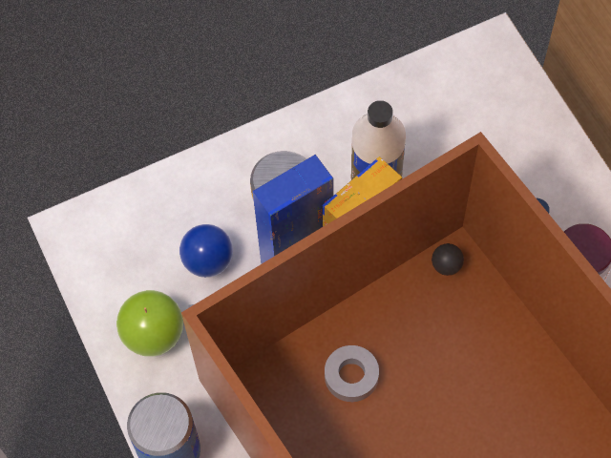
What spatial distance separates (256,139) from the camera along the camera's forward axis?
1.826 m

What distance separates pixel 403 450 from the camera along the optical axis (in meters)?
1.637

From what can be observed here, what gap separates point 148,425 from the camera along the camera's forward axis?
154.5 cm

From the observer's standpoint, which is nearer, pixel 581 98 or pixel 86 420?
pixel 581 98

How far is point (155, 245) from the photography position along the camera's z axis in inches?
69.36

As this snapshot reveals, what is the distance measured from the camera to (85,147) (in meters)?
2.837

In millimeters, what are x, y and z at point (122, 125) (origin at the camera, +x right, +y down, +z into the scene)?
(-379, -215, 2858)

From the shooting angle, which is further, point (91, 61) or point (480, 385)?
point (91, 61)

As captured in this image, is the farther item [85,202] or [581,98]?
[581,98]

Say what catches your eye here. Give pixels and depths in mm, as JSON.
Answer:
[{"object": "ball", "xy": [205, 250], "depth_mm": 1687}]

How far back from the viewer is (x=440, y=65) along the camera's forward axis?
6.135 feet

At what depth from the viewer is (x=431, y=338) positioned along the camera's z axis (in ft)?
5.568

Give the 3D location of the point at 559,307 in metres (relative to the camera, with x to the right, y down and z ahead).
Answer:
(0.298, 0.092, 1.613)

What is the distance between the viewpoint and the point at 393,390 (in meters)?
1.669

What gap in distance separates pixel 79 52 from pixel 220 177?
1.233 metres

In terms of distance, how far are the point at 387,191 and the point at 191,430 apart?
0.347 meters

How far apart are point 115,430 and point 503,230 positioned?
1166 mm

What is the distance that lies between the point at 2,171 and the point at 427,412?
56.32 inches
